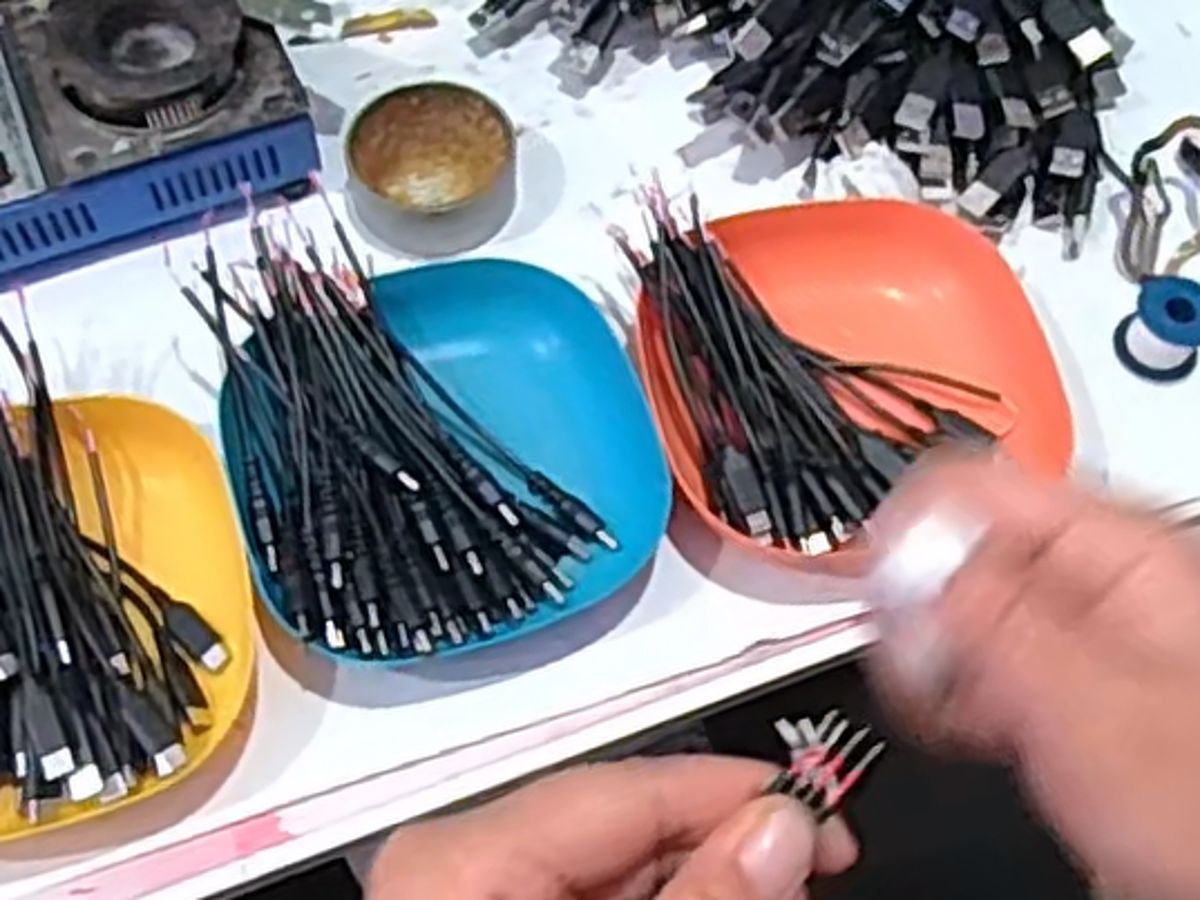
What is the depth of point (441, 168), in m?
0.50
